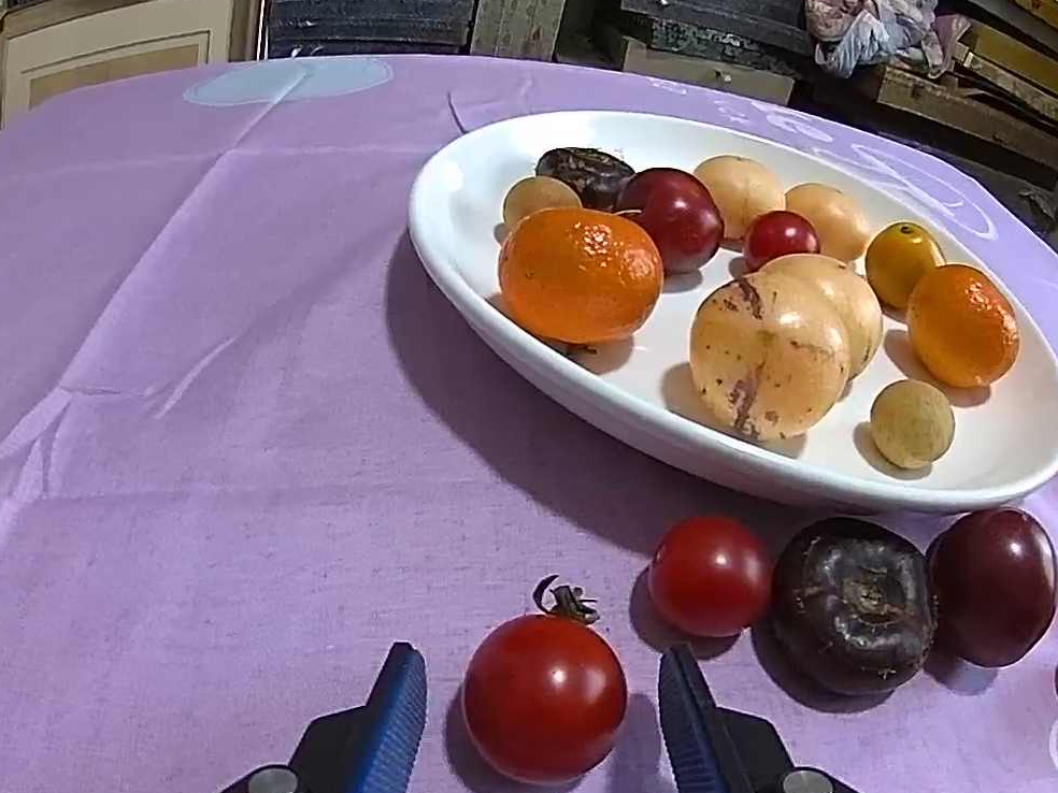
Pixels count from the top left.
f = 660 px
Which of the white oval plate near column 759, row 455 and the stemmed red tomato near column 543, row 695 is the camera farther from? My answer is the white oval plate.
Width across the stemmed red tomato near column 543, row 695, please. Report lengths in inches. The stemmed red tomato near column 543, row 695: about 1.2 in.
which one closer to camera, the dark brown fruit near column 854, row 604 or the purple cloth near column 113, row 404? I'd say the dark brown fruit.
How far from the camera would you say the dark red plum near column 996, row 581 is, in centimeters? That's 12.9 cm.
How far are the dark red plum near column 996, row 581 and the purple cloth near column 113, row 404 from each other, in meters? I'd say 0.245 m.
